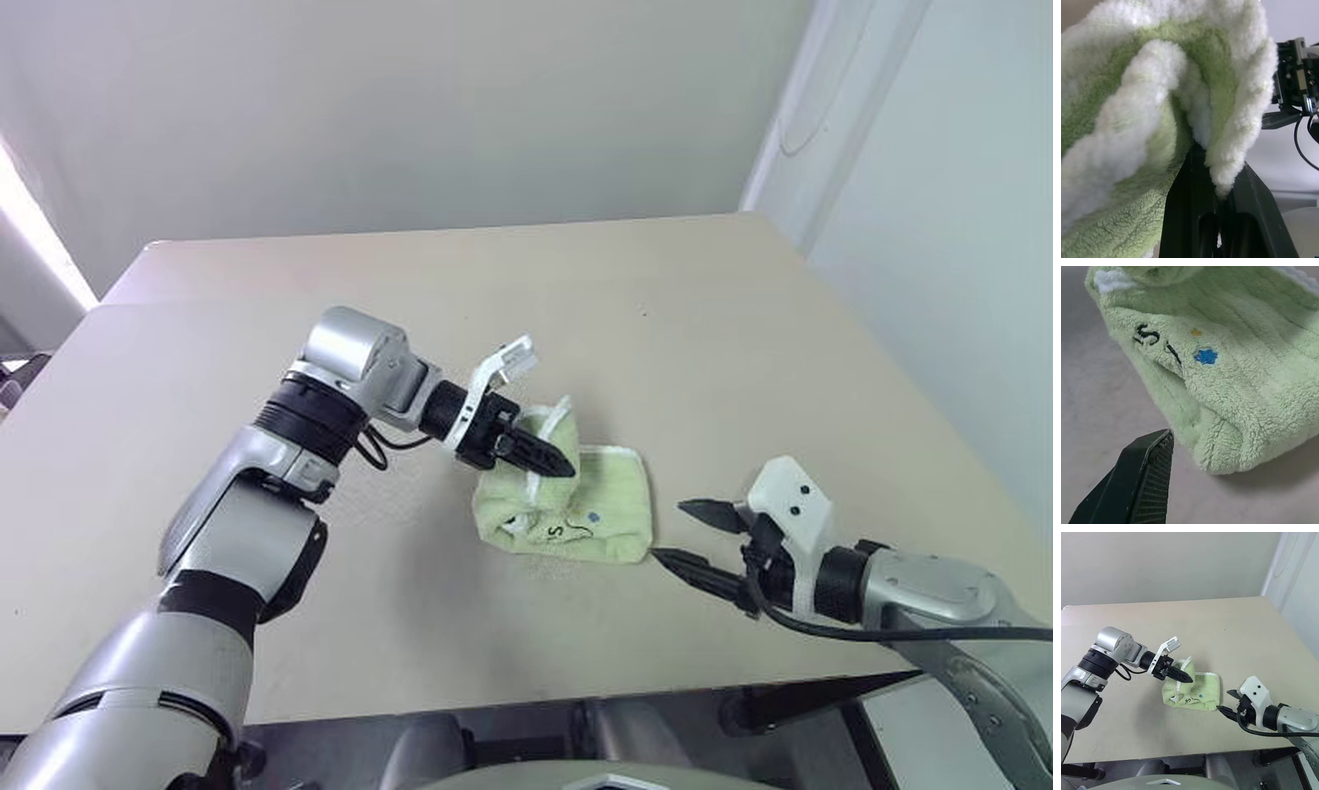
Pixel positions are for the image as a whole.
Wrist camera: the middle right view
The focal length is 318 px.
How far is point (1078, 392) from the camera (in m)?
0.192
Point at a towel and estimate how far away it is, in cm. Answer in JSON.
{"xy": [1249, 380], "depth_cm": 14.9}
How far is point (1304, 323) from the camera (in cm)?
17.1
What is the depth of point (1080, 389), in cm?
19.3
